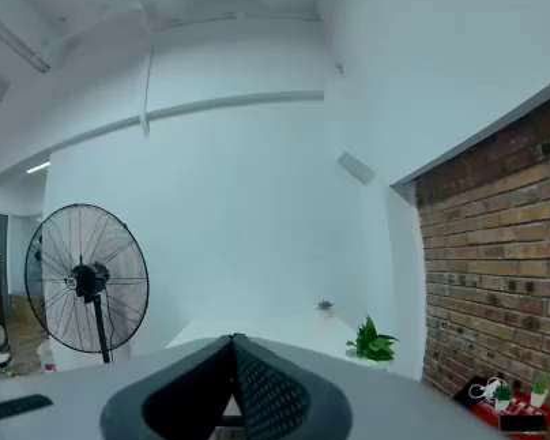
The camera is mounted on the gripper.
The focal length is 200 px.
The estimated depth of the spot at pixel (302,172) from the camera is 118.8 cm.
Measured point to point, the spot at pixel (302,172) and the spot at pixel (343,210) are 31.5 cm apart.
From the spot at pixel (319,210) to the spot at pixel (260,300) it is 58.6 cm.
